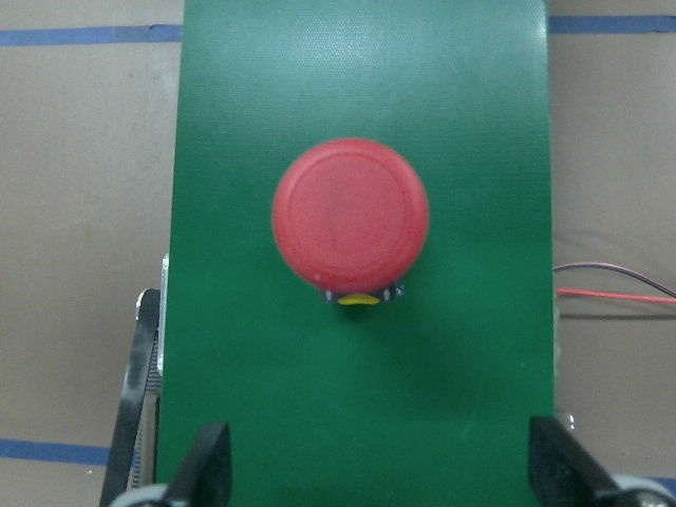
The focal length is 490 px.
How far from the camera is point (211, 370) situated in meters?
0.19

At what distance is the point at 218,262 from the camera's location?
19.5 centimetres

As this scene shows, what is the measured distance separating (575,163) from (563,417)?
0.422 feet

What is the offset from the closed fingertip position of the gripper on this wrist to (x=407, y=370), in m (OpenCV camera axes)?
(0.013, -0.014, 0.024)

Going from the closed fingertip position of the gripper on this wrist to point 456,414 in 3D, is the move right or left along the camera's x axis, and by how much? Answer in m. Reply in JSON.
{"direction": "right", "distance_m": 0.031}

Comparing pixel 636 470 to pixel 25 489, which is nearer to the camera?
pixel 636 470

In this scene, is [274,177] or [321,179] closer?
[321,179]

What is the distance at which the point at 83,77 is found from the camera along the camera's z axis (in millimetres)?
287

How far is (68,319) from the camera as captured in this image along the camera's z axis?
27.5 cm

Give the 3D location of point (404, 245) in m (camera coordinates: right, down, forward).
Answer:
(0.018, -0.002, 0.141)

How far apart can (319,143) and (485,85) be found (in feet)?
0.22

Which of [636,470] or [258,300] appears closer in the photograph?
[258,300]

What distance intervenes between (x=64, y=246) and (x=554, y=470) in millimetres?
267

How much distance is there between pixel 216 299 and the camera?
7.62 inches

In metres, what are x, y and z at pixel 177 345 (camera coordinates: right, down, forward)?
(-0.064, 0.036, 0.193)

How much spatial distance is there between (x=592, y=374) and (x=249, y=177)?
0.19 meters

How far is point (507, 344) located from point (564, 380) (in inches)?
3.47

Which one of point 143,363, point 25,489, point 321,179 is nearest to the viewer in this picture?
point 321,179

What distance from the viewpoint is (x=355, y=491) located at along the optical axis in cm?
18.3

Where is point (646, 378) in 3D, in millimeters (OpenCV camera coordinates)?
(152, 62, 243)

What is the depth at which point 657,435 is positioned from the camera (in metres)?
0.24

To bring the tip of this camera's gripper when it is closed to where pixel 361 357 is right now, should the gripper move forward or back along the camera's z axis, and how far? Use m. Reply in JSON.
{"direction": "forward", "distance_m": 0.026}

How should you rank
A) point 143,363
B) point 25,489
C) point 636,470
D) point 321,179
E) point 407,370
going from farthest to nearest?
point 25,489 → point 636,470 → point 143,363 → point 407,370 → point 321,179

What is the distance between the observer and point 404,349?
0.607 ft

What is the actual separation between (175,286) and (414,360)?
0.10 metres

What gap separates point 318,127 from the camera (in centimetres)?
19.5

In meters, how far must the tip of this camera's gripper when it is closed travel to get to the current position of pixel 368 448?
0.03
